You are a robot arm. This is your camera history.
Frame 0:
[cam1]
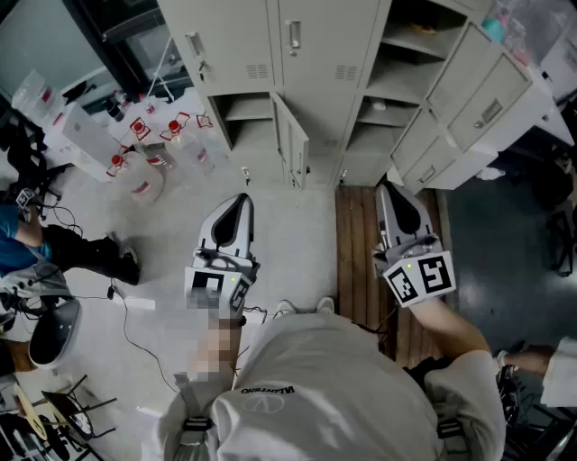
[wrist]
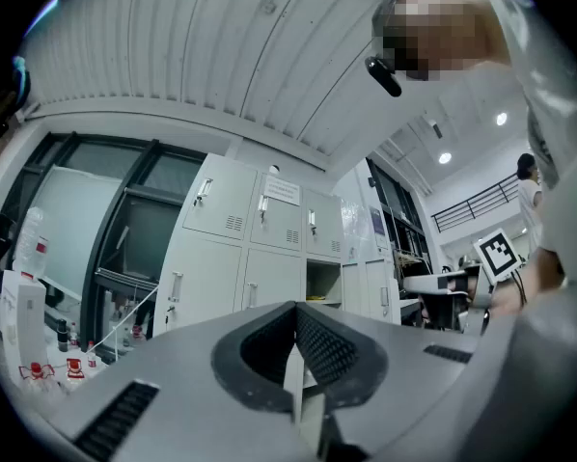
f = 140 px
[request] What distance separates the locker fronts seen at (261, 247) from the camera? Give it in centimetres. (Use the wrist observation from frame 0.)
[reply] approximately 64.1cm
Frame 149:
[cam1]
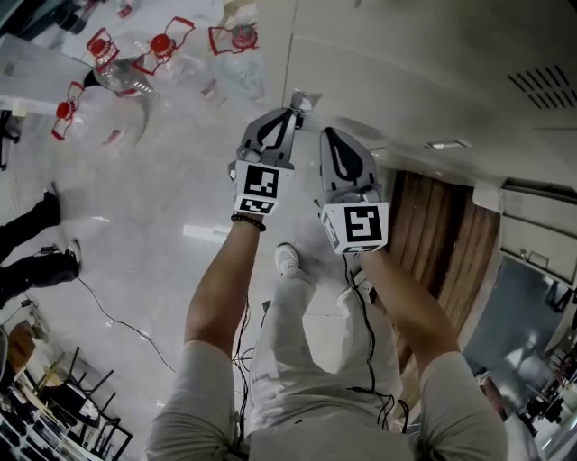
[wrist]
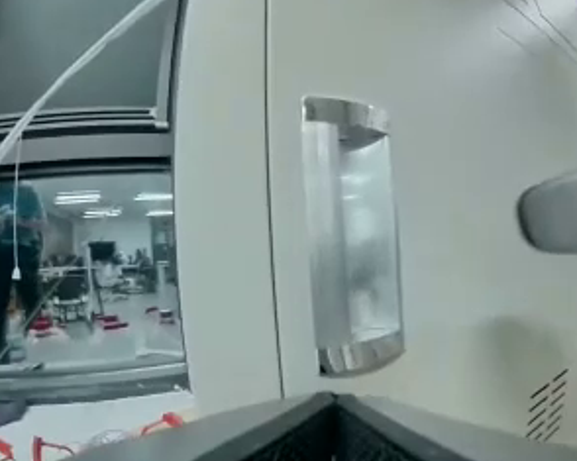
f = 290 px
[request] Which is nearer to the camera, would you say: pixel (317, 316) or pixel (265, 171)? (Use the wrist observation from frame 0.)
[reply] pixel (317, 316)
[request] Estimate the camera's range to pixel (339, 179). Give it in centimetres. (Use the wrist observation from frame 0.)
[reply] approximately 185.5cm
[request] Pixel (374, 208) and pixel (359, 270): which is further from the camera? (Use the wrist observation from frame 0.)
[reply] pixel (374, 208)
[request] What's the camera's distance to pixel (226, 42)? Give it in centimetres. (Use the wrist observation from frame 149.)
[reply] approximately 12.0cm
